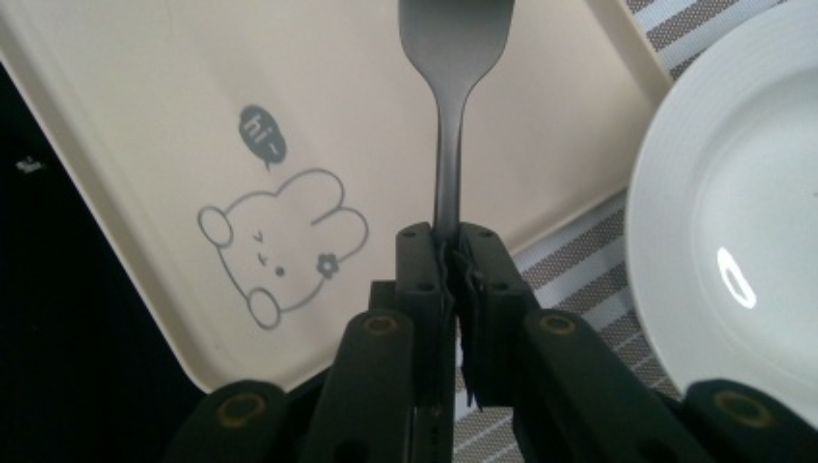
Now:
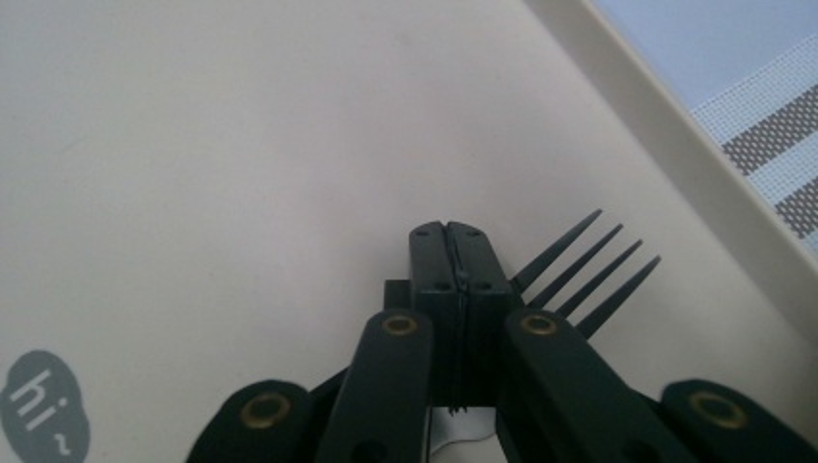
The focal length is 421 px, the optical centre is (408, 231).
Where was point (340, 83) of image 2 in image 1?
out of view
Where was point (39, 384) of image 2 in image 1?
[256, 121]
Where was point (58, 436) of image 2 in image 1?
[271, 145]
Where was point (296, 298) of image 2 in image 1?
[382, 78]
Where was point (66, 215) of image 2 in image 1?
[251, 33]
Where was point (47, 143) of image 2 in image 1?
out of view
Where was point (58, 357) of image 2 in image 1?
[263, 108]
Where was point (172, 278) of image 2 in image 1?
[315, 68]
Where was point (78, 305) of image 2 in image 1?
[267, 82]
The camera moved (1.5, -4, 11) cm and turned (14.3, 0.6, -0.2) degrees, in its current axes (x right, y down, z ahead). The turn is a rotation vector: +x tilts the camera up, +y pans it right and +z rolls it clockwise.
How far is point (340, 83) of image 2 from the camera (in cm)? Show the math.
In image 1: out of view, so can't triangulate
Estimated depth ≈ 13.0 cm
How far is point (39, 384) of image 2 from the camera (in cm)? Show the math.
In image 1: (256, 121)
Lens distortion: small
Without the rotation = (256, 121) rotated by (-14.3, -0.6, 0.2) degrees = (256, 228)
Disparity in x = 256 − 39 = 217 px
Pixels from centre = 256 − 408 = -152 px
Depth = (focal length × move right − pixels from centre × move ahead) / disparity = (421 × 1.5 − (-152) × 11) / 217 = (631.5 − (-1672)) / 217 = 2303.5 / 217 = 10.6 cm
